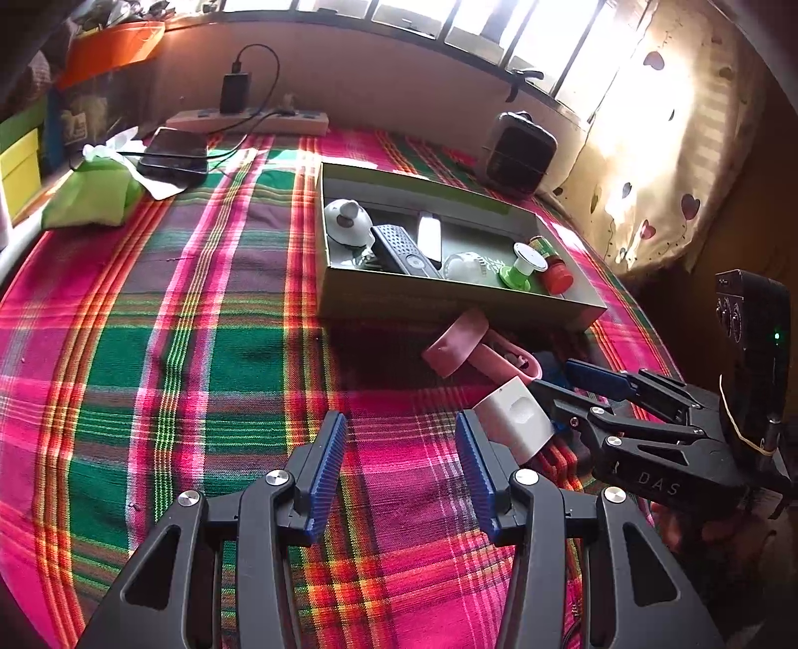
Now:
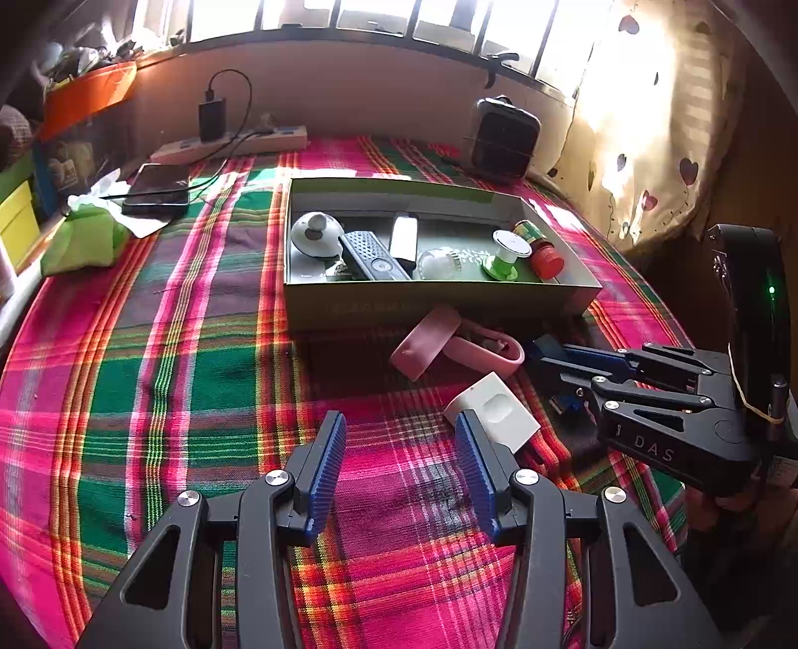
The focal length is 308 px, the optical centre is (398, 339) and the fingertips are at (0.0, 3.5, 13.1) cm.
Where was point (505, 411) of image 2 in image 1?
[528, 414]
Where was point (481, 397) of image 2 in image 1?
[508, 398]
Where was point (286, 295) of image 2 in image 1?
[317, 279]
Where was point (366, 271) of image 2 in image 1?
[401, 266]
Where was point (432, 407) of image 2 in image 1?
[458, 405]
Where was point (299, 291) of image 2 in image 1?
[336, 276]
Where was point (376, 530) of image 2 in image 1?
[408, 523]
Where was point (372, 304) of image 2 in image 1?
[406, 298]
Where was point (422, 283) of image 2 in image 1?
[454, 283]
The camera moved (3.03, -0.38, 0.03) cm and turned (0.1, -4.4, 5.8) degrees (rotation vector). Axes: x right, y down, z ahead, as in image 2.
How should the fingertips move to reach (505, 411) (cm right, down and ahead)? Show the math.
Same point in image 1: (528, 414)
Lens distortion: too large to triangulate
Depth by eye: about 14.1 cm
Right of the camera: about 5.2 cm
Down from the camera: about 3.5 cm
Offset = (right, down, depth) - fingertips = (5.2, 3.5, 14.1) - (0.0, 3.5, 13.1) = (5.2, 0.0, 1.0) cm
Would the fingertips close on that exact spot? no
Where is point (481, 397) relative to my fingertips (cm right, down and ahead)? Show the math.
Same point in image 1: (508, 398)
Lens distortion: too large to triangulate
Depth by eye: about 14.3 cm
Right of the camera: about 4.0 cm
Down from the camera: about 2.8 cm
Offset = (right, down, depth) - fingertips = (4.0, 2.8, 14.3) - (0.0, 3.5, 13.1) = (4.0, -0.7, 1.2) cm
Would the fingertips close on that exact spot? maybe
